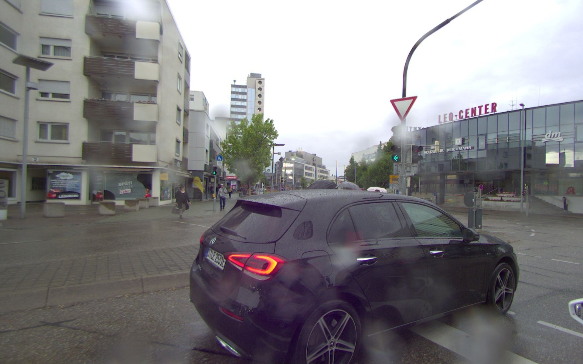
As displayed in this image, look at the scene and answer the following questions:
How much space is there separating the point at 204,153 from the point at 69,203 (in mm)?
16146

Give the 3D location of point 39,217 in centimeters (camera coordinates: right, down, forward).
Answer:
(-1029, 129, 1212)

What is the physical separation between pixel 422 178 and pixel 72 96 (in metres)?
58.7

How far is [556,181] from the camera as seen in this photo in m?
37.5

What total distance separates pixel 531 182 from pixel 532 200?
3.03 meters

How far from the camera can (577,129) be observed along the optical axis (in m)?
32.3

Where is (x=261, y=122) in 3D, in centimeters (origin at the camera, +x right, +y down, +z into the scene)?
(-321, -601, 3030)

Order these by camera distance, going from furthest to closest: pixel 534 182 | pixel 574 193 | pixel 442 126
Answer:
pixel 534 182, pixel 574 193, pixel 442 126

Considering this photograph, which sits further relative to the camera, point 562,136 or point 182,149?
point 562,136

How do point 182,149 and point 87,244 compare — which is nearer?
point 87,244

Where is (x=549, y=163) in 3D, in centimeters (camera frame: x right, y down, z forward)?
(2893, -225, 3385)

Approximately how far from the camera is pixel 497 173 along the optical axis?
4315 centimetres

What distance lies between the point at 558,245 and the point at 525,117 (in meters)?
34.6

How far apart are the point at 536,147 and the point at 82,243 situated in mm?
45895

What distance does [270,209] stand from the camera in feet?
7.29

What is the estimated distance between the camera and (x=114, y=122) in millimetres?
22158

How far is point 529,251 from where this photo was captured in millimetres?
7854

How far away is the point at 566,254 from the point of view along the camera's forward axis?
299 inches

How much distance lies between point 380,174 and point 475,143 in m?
27.9

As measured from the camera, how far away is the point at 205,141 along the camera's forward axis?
3274 centimetres

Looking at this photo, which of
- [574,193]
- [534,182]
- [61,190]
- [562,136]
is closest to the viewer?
[61,190]

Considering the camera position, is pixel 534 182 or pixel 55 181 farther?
pixel 534 182

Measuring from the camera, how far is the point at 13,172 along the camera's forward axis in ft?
65.2
